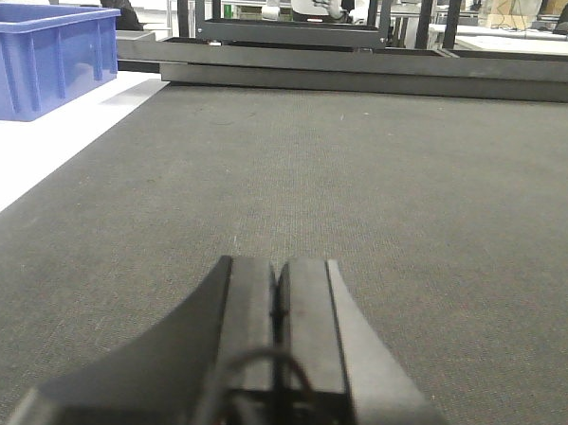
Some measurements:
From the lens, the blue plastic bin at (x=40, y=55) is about 0.793 meters away.
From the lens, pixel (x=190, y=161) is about 0.601 meters away.
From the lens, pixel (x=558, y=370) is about 0.300 meters away.
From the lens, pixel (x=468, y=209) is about 0.505 meters away.
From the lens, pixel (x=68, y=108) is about 0.880 meters away.
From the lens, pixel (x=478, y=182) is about 0.581 meters away.
